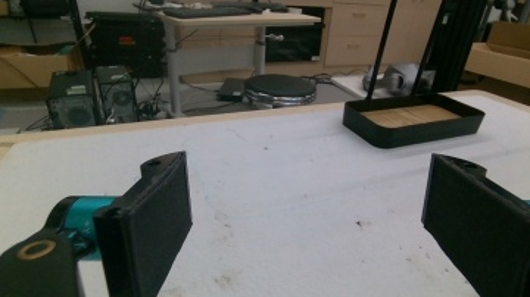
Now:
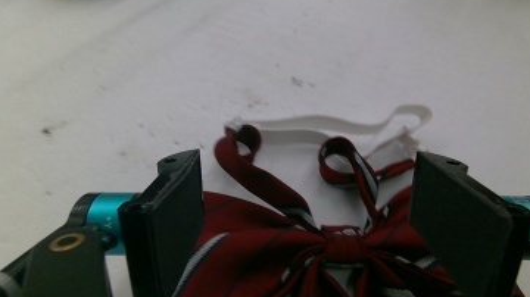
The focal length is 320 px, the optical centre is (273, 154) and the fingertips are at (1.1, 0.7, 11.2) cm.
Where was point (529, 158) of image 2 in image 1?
out of view
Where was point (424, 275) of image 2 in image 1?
out of view
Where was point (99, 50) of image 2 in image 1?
[388, 185]
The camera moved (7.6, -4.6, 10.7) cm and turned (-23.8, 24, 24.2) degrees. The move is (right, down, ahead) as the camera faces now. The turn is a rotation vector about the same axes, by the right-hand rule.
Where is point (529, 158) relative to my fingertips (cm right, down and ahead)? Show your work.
Same point in image 1: out of view, so can't triangulate
Estimated depth ≈ 16.7 cm
Right of the camera = (x − centre x) × depth / focal length = (529 − 273) × 16.7 / 320 = 13.4 cm
Down from the camera = (y − centre y) × depth / focal length = (158 − 154) × 16.7 / 320 = 0.2 cm
From the fingertips = (right, down, depth) − fingertips = (13.4, 0.2, 16.7) − (1.1, 0.7, 11.2) = (12.3, -0.5, 5.5) cm
Would the fingertips close on that exact spot? no
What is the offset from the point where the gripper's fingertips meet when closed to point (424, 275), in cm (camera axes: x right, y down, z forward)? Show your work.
Same point in image 1: out of view, so can't triangulate
Estimated depth ≈ 10.2 cm
Right of the camera = (x − centre x) × depth / focal length = (424 − 273) × 10.2 / 320 = 4.8 cm
Down from the camera = (y − centre y) × depth / focal length = (275 − 154) × 10.2 / 320 = 3.9 cm
From the fingertips = (right, down, depth) − fingertips = (4.8, 3.9, 10.2) − (1.1, 0.7, 11.2) = (3.7, 3.2, -1.0) cm
Would the fingertips close on that exact spot? no
